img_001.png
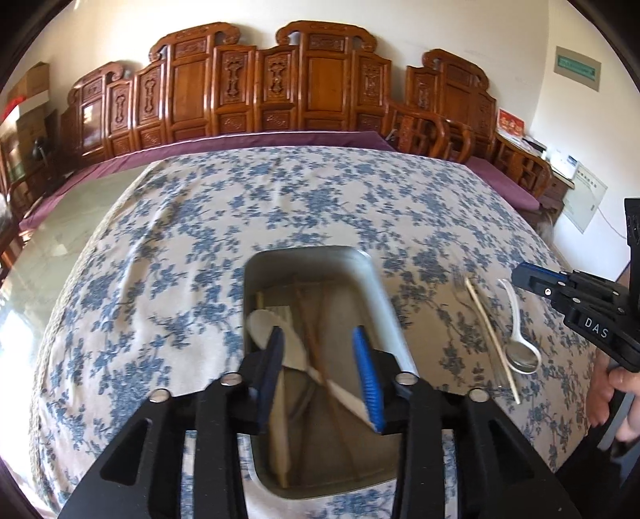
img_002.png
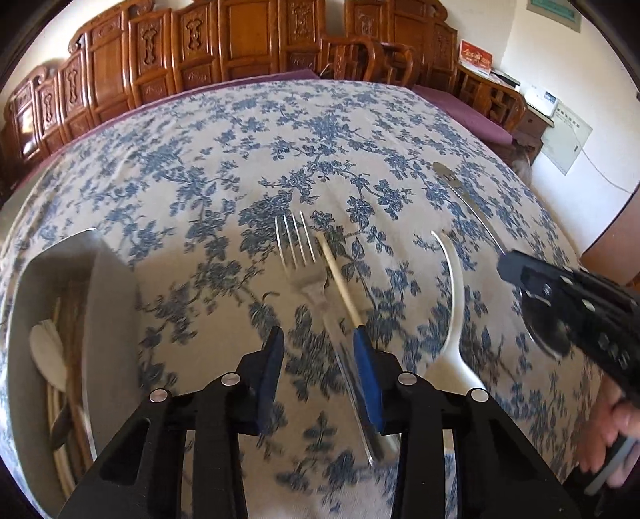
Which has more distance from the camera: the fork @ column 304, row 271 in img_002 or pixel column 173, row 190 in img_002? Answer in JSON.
{"estimate": "pixel column 173, row 190 in img_002"}
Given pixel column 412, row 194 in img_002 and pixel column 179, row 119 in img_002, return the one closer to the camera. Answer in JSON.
{"estimate": "pixel column 412, row 194 in img_002"}
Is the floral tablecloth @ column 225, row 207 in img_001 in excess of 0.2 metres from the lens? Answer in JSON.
{"estimate": true}
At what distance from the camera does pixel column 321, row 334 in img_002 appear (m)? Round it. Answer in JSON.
{"estimate_m": 0.15}
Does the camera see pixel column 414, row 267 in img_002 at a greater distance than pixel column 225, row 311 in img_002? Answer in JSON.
{"estimate": true}
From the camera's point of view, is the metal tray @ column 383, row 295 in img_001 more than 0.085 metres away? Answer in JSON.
{"estimate": true}
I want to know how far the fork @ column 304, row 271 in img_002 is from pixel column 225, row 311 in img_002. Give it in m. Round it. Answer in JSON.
{"estimate_m": 0.06}
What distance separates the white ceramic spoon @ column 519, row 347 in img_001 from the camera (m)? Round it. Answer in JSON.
{"estimate_m": 0.23}
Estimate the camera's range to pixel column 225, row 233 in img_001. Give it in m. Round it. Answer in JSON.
{"estimate_m": 0.33}
